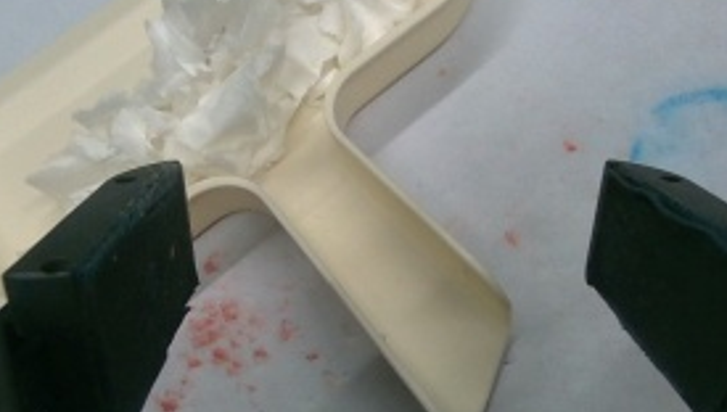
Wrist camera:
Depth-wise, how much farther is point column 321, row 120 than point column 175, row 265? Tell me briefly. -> 6.6 centimetres, approximately.
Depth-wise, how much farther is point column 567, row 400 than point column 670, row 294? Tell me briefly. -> 3.6 centimetres, approximately.
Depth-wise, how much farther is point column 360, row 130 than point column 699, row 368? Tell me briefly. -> 8.1 centimetres, approximately.
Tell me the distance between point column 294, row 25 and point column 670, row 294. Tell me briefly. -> Approximately 12.4 centimetres.
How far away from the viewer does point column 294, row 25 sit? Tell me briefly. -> It's about 16.9 centimetres away.
